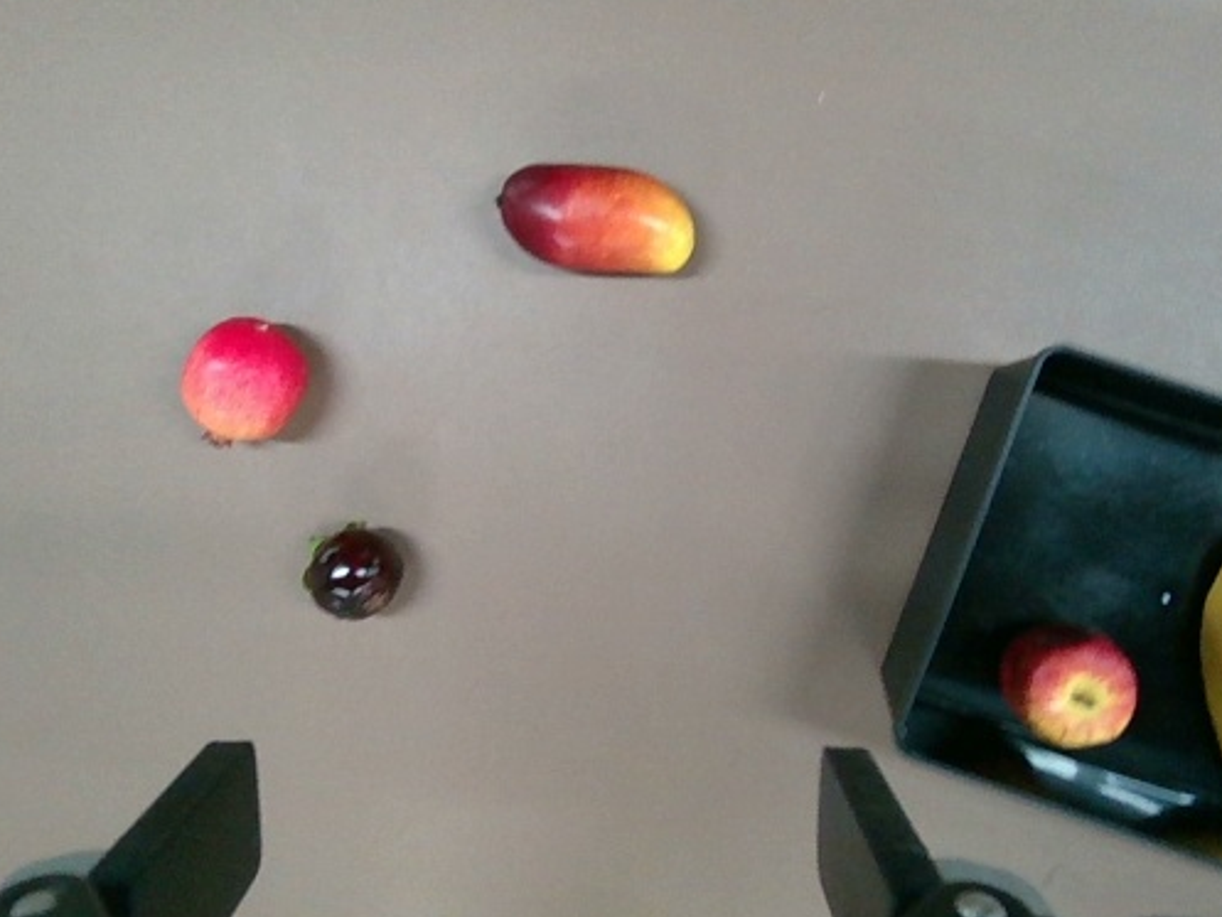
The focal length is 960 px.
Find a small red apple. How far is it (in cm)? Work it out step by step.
Pixel: (1068, 677)
Edge pixels: (1069, 625), (1069, 748)
Size in pixels = 748 - 625 = 123 px
Actual size ~ 7.2 cm
Depth = focal length * actual size / size in pixels = 960 * 7.2 / 123 = 56.2 cm
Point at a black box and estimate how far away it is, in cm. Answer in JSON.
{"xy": [1107, 488], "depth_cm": 60.1}
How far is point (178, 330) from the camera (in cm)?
65.9
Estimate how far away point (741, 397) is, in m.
0.622
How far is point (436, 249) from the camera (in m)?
0.634
